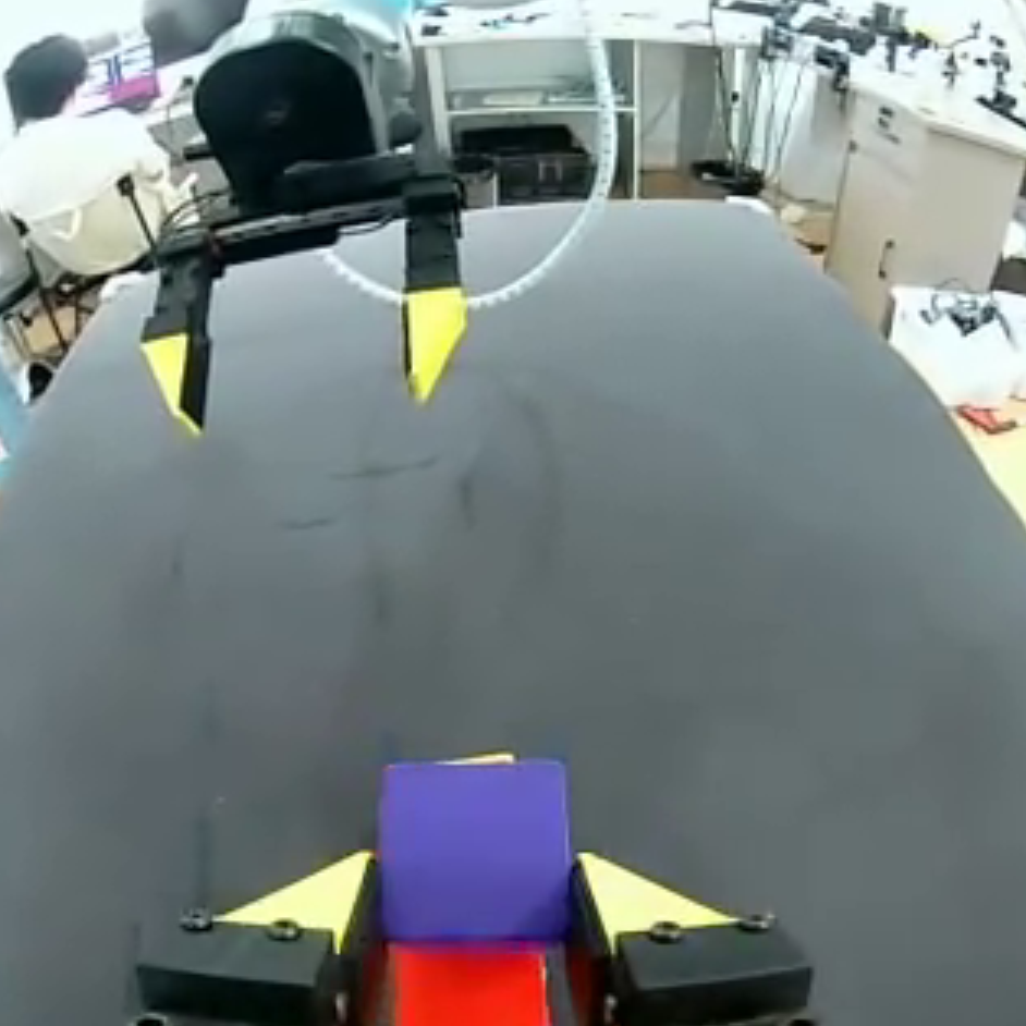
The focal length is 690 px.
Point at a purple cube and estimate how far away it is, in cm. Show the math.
Location: (475, 834)
Edges: (380, 852), (570, 852)
Apparent size = 570 - 380 = 190 px
Actual size ≈ 3.1 cm
Depth = focal length · actual size / apparent size = 690 · 3.1 / 190 = 11.3 cm
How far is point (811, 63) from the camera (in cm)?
143.1
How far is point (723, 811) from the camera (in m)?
0.254
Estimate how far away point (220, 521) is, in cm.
37.3
